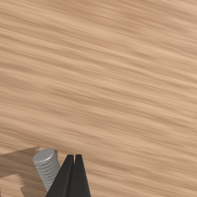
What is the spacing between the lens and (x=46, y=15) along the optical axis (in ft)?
0.328

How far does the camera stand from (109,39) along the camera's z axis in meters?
0.104

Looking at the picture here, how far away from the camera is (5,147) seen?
0.124 m

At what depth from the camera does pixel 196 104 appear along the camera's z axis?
115mm

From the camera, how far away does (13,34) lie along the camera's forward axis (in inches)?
4.04

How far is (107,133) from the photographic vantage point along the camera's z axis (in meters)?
0.121

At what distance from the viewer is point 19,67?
0.354 feet

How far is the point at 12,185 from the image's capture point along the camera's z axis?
133 mm

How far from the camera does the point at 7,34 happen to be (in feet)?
0.337

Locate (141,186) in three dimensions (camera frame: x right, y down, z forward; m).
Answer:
(0.025, 0.052, 0.133)

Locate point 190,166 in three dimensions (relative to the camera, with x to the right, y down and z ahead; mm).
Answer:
(52, 39, 128)
